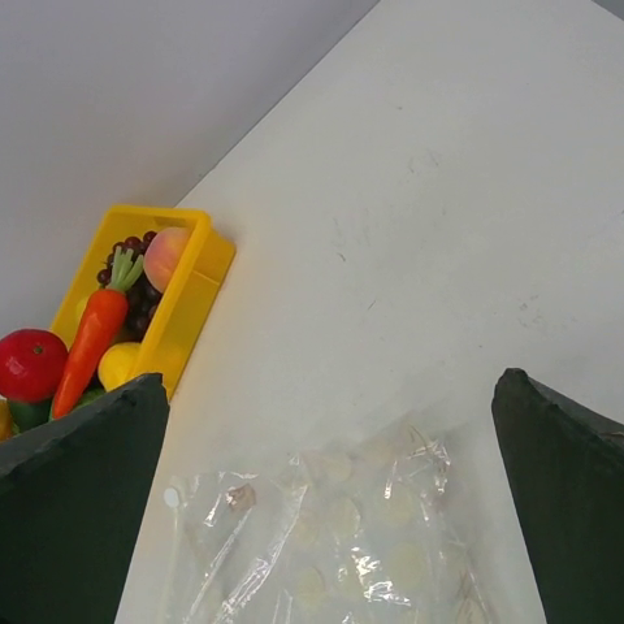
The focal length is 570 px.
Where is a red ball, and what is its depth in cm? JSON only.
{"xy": [27, 356], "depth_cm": 56.4}
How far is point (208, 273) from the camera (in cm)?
61.0
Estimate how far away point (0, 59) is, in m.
0.61
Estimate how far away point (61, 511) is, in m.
0.09
